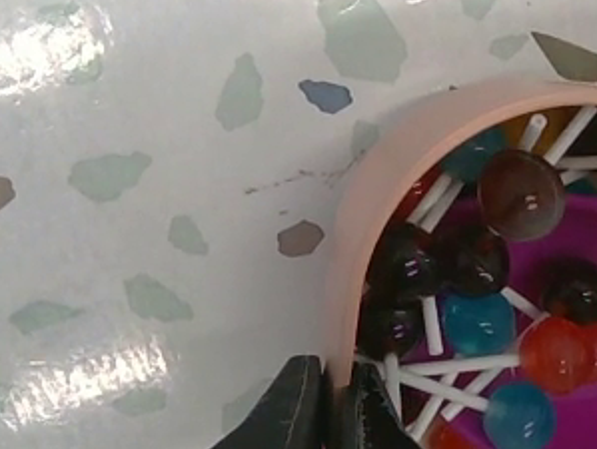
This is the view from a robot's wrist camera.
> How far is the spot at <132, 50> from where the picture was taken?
Roughly 6.4 inches.
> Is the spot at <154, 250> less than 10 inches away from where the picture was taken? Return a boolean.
True
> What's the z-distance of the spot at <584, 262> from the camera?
Roughly 5.7 inches.
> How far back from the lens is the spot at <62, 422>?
Roughly 7.1 inches.
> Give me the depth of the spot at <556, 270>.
Roughly 5.7 inches.
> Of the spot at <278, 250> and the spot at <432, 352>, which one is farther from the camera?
The spot at <278, 250>.
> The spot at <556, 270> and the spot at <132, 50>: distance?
Roughly 3.8 inches.
